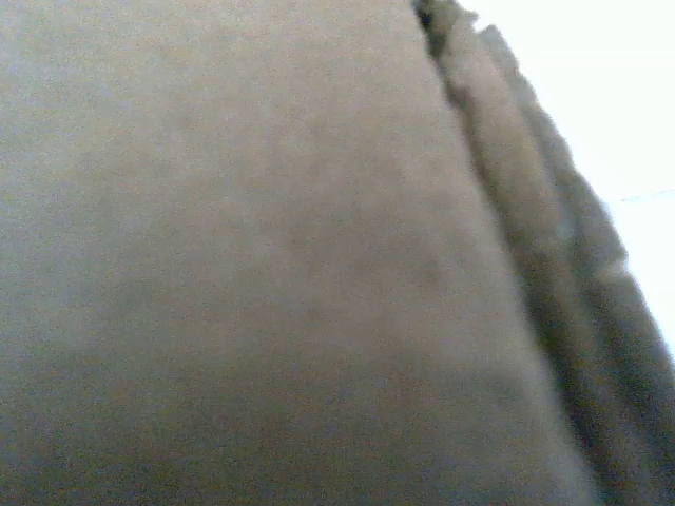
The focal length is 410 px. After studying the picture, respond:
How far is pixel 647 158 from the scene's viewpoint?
0.125 metres

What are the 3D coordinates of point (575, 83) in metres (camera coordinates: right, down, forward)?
(0.069, -0.050, 0.120)

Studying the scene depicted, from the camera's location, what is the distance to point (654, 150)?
12.4 centimetres

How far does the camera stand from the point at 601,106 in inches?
4.78

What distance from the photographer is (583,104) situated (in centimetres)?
12.2

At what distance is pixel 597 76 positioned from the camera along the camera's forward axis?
0.118m

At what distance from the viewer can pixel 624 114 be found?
0.398ft

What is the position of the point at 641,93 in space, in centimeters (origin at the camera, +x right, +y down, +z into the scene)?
(8.7, -4.6, 11.8)

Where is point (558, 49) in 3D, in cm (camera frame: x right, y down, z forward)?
(6.2, -5.8, 11.7)

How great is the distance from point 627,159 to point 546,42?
4.4 cm

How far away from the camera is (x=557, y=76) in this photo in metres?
0.120

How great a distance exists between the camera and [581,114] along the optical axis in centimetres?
12.3

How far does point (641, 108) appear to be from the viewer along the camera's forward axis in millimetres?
120

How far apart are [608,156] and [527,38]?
0.044 m
